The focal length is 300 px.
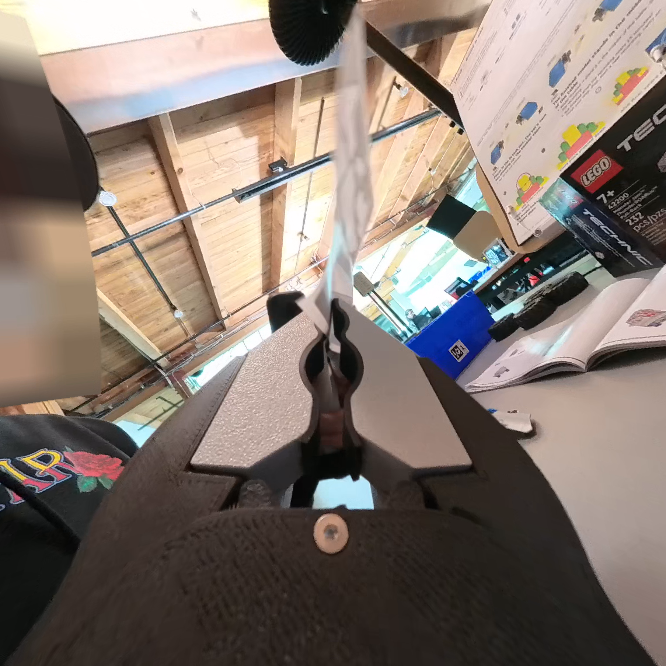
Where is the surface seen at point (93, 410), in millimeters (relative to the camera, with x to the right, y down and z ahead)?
(-3701, 1185, 4581)

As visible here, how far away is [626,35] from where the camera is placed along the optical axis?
0.35 meters

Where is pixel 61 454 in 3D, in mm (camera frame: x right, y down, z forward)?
(-229, 101, 250)

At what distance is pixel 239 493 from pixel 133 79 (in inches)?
89.41

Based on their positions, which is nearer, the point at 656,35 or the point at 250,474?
the point at 250,474

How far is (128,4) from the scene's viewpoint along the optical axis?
1.44m

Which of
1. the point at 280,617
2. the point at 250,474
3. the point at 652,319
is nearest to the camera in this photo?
the point at 280,617

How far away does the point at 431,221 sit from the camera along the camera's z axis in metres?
2.10

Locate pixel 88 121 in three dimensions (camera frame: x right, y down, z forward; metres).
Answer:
(-1.267, -1.096, 1.500)

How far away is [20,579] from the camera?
0.555 feet

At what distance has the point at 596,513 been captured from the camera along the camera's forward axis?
0.14 metres

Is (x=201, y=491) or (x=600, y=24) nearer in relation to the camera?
(x=201, y=491)

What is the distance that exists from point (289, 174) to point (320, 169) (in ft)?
3.87

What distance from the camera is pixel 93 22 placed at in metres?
1.40

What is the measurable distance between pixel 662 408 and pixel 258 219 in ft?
14.84

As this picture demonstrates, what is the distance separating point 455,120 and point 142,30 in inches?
70.77

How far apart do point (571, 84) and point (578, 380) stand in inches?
17.43

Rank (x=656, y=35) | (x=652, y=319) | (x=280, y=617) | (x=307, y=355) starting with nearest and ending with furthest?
(x=280, y=617) → (x=307, y=355) → (x=652, y=319) → (x=656, y=35)

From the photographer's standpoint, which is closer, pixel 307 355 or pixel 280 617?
pixel 280 617

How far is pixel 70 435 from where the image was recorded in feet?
0.93

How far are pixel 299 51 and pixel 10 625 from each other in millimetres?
1497

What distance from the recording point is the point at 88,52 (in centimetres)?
140.8

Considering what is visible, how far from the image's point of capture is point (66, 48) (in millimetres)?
1385
